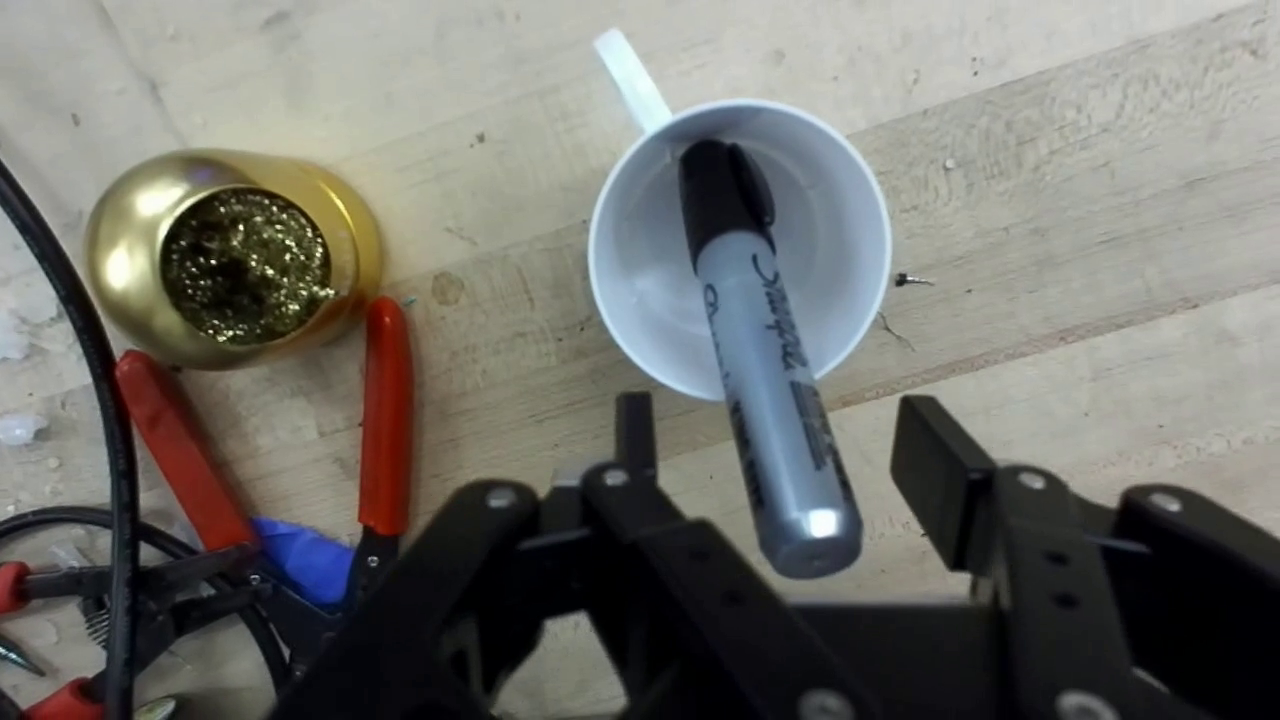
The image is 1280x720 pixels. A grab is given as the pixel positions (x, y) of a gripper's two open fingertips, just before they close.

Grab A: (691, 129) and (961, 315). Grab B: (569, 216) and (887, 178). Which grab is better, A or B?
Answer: B

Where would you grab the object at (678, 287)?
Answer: [[555, 266], [921, 272]]

